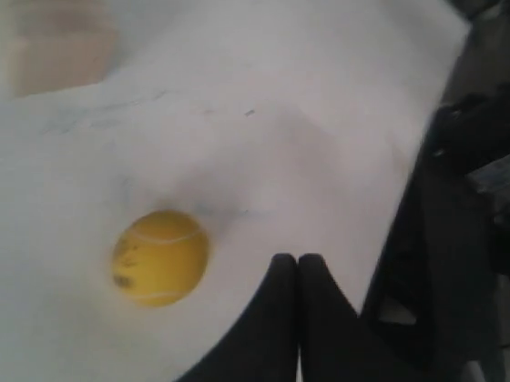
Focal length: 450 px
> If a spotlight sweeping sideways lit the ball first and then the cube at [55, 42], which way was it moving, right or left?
left
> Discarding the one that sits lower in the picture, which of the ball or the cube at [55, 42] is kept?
the cube
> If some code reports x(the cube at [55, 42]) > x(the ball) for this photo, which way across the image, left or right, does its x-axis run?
left
